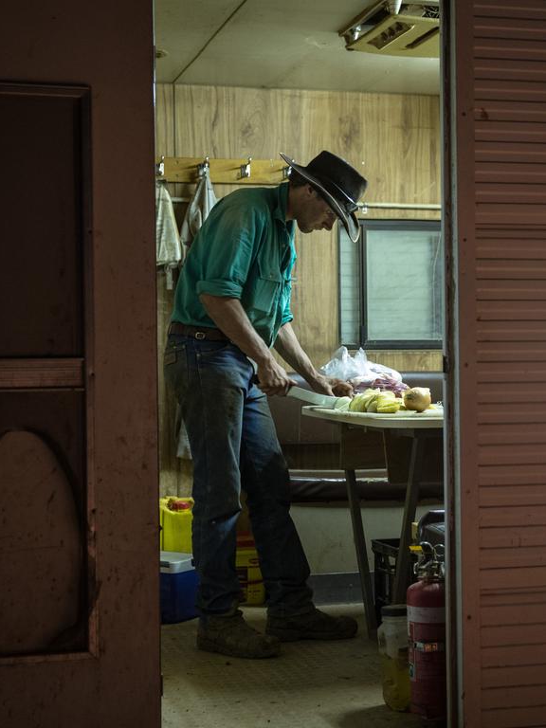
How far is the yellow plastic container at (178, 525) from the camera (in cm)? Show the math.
Edges: (176, 496), (176, 553)
True size: about 29.4 cm
Apparent size = 553 - 496 = 57 px
Focal length: about 1020 px
Depth = focal length * true size / apparent size = 1020 * 29.4 / 57 = 526.1 cm
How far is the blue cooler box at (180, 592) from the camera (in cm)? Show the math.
Edges: (176, 552), (176, 624)
True size: about 33.3 cm
Apparent size = 624 - 552 = 72 px
Depth = focal length * true size / apparent size = 1020 * 33.3 / 72 = 471.8 cm
